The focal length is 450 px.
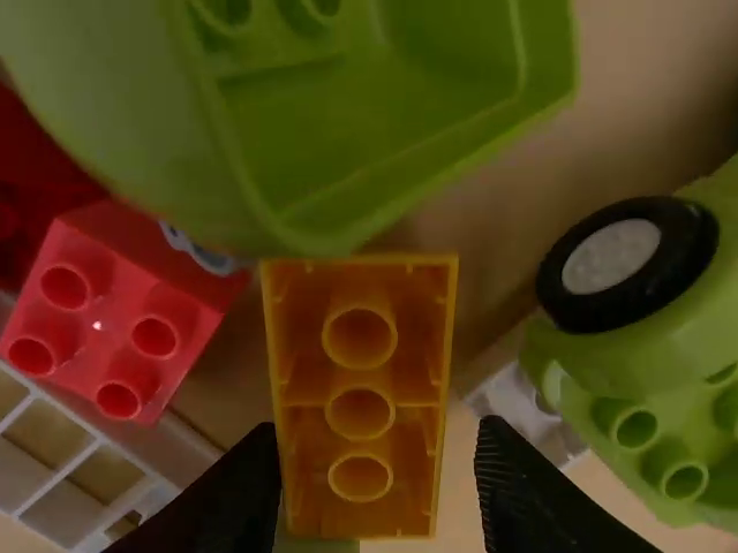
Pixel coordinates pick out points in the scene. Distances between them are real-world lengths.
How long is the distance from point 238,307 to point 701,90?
0.109m

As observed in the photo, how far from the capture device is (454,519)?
13.1 centimetres

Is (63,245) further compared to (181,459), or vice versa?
(181,459)

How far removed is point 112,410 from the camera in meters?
0.082

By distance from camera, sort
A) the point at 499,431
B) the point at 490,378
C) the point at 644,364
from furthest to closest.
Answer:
the point at 490,378, the point at 499,431, the point at 644,364

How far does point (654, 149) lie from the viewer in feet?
0.310

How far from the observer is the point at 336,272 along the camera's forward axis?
0.077 metres

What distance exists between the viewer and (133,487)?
0.362ft

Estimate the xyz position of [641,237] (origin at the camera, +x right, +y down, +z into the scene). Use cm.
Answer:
(4.0, -0.7, 6.9)

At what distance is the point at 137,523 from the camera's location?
10.9 centimetres

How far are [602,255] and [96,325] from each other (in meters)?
0.088

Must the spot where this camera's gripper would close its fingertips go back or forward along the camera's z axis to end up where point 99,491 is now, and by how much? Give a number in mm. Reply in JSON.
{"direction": "forward", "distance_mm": 19}

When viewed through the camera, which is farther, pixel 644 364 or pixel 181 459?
pixel 181 459

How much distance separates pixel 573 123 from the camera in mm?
93

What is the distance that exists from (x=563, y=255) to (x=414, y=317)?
0.029 metres

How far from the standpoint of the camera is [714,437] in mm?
78

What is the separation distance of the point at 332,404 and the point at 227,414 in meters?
0.049

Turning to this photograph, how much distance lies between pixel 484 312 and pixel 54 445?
110 mm

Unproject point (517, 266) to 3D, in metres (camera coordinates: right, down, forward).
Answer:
(0.032, -0.003, 0.104)

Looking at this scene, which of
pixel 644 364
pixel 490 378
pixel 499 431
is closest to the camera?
pixel 644 364

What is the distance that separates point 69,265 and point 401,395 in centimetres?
5.9

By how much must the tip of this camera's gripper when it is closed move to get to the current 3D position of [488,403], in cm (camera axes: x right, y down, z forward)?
(2.6, -0.5, 1.3)

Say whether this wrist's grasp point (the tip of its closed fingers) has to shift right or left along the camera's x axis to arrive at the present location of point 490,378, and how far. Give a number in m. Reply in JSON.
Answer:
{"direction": "right", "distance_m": 0.026}

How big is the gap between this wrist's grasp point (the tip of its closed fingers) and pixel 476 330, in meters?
0.035

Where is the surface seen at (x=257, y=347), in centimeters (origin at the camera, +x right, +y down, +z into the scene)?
(-2.9, 1.6, 10.8)

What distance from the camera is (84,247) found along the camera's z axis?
0.244 feet

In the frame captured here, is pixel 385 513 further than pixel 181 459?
No
